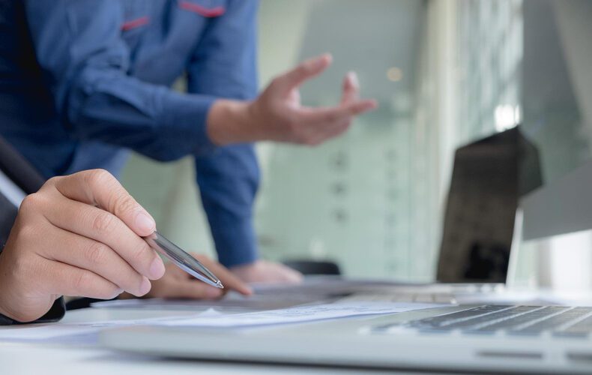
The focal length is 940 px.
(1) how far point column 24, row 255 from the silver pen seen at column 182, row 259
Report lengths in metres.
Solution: 0.110 m
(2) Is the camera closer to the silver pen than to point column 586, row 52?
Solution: Yes
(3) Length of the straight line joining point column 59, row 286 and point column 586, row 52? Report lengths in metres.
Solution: 0.451 m
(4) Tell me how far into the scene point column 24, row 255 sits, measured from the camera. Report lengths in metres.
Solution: 0.597 m
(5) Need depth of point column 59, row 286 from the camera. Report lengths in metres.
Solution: 0.598 m
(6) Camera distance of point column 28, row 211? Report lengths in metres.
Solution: 0.600 m
